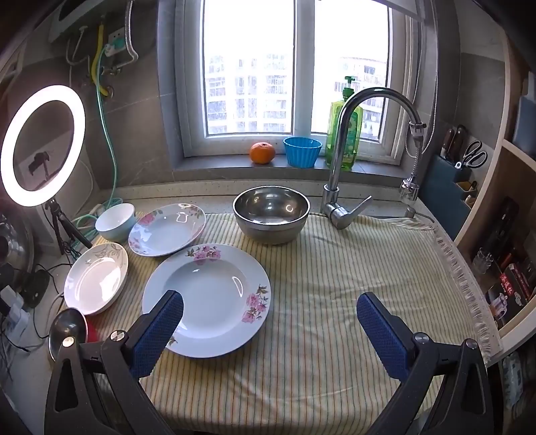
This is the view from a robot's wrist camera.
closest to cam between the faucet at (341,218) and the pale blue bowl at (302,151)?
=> The faucet
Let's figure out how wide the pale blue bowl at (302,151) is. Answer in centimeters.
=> 9.3cm
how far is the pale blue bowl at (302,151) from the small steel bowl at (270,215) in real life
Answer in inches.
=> 8.8in
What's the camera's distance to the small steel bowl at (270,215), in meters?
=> 0.430m
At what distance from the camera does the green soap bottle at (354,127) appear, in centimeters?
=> 49.0cm
